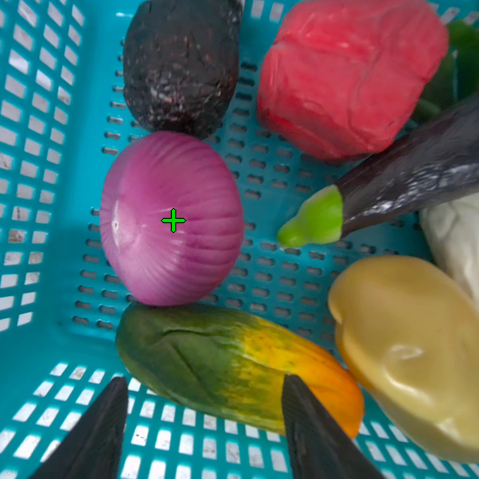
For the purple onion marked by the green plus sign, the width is 65 millimeters.
